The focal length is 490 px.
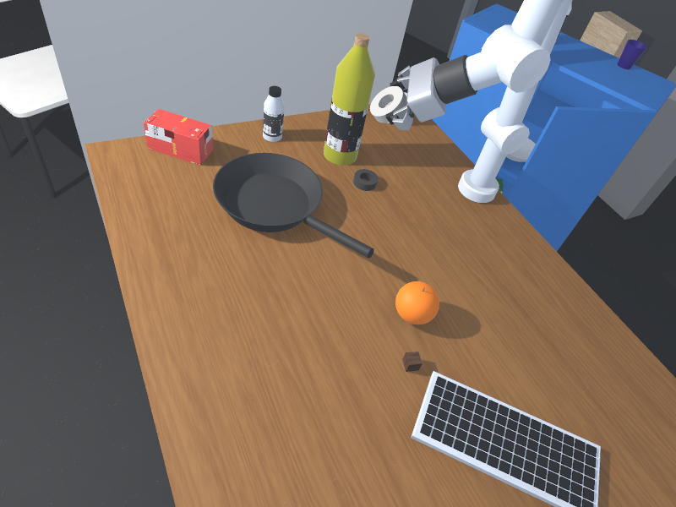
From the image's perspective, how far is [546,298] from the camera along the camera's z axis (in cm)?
105.5

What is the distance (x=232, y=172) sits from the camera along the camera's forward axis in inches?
44.66

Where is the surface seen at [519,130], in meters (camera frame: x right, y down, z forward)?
(0.397, -0.269, 1.082)

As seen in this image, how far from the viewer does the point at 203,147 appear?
1.15m

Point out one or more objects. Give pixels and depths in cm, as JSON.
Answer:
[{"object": "block", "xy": [411, 361], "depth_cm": 87.5}, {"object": "bottle", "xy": [350, 103], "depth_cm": 112.0}, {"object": "pan", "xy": [275, 196], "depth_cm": 113.2}]

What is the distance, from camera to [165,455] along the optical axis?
734 millimetres

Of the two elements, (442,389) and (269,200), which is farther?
(269,200)

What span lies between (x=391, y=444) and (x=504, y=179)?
1.94 m

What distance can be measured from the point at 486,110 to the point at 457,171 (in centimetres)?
83.9

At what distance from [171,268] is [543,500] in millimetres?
759

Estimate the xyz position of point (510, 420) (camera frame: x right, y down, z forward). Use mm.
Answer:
(292, 282, 837)

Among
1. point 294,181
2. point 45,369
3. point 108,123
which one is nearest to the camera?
point 294,181

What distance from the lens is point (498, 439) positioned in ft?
2.66

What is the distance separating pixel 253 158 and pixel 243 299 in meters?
0.38

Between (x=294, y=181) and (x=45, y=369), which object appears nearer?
(x=294, y=181)

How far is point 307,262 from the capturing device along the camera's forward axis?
1.02 m

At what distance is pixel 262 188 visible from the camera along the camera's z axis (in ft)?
3.76

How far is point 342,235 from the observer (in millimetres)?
1001
